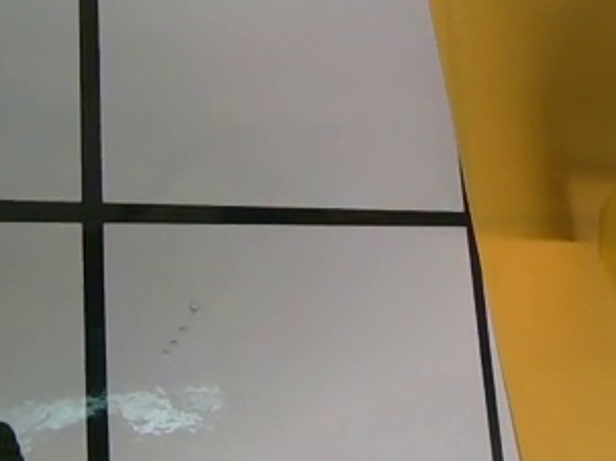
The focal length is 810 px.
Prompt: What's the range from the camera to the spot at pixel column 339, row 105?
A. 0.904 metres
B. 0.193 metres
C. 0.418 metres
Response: B

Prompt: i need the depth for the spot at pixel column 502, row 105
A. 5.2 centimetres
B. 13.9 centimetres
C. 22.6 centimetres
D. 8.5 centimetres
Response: C

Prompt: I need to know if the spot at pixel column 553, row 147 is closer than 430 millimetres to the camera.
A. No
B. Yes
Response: B

